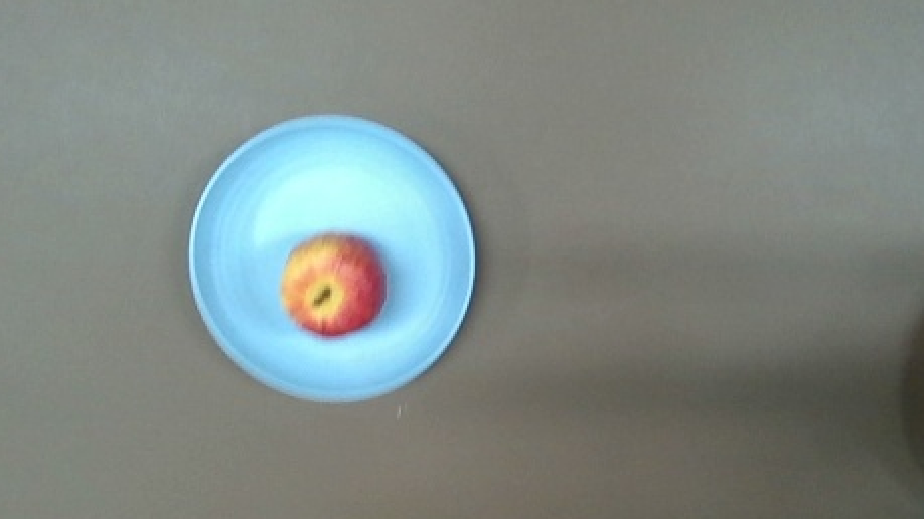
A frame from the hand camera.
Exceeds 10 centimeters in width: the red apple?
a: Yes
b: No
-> b
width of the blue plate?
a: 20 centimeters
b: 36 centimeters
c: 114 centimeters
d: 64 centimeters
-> a
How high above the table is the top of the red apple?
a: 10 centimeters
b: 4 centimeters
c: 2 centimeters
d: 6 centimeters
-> d
